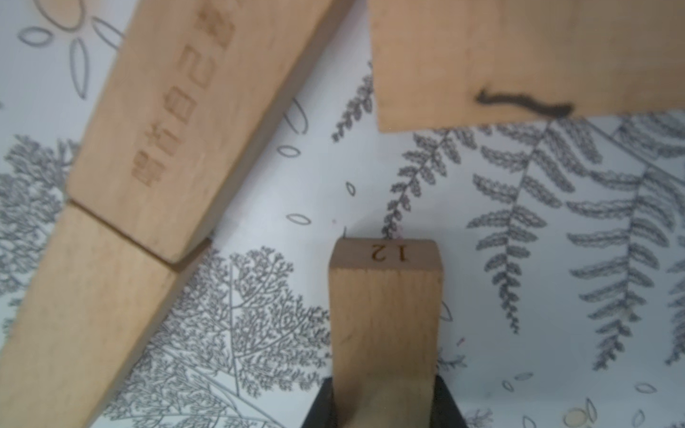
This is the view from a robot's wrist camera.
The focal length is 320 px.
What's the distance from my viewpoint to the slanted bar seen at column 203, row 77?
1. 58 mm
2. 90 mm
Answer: 1. 58 mm
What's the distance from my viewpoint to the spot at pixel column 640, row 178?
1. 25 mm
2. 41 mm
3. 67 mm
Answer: 3. 67 mm
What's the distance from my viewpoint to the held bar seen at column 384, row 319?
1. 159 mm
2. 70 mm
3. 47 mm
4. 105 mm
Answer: 2. 70 mm
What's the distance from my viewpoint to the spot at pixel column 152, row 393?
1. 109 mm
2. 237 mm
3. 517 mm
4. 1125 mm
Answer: 1. 109 mm
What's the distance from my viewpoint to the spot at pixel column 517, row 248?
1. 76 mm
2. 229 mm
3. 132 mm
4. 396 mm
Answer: 1. 76 mm
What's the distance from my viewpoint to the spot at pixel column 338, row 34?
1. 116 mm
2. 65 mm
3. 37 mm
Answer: 2. 65 mm
